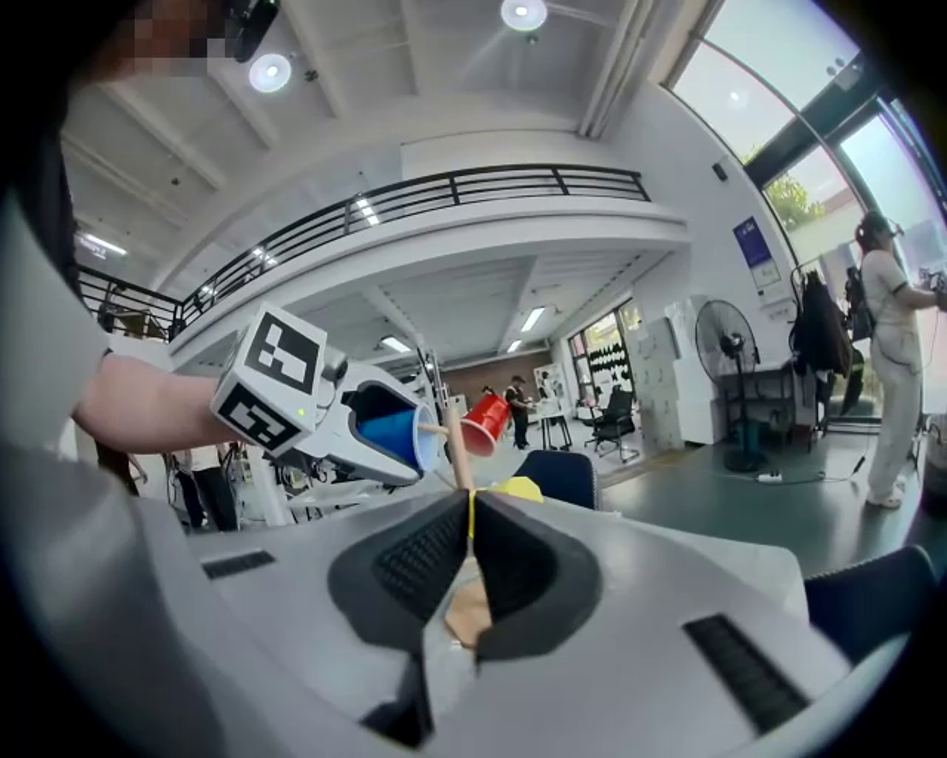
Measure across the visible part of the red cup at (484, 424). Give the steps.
True span ≈ 5.5 cm
Edge pixels: (466, 415), (502, 433)
Span in the image = √((502 − 466)² + (433 − 415)²) = 40 px
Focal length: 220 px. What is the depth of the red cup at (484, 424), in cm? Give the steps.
Distance = focal length × true span ÷ span in the image = 220 × 5.5 ÷ 40 = 30.2 cm
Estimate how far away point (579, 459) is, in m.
0.661
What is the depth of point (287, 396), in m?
0.117
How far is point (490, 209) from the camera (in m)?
1.786
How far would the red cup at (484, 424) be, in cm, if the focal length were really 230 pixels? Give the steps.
Distance = focal length × true span ÷ span in the image = 230 × 5.5 ÷ 40 = 31.6 cm
